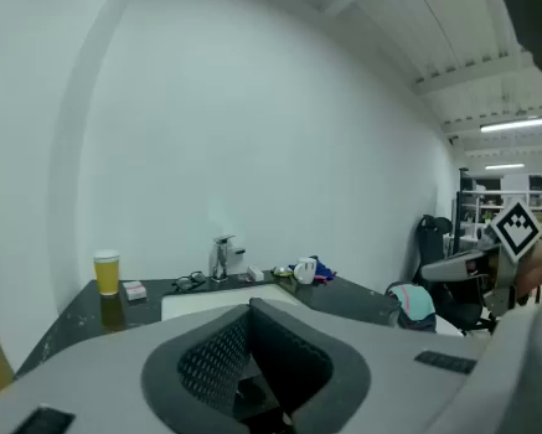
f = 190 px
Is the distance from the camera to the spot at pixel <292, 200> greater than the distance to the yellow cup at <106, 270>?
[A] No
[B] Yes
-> B
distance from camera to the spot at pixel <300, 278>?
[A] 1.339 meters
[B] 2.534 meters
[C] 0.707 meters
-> C
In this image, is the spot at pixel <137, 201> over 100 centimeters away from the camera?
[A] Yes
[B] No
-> B
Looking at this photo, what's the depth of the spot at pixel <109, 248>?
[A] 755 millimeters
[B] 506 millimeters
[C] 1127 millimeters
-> B
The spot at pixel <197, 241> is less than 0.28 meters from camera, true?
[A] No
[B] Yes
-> A
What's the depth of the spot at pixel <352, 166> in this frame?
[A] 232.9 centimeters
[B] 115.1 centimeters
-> B
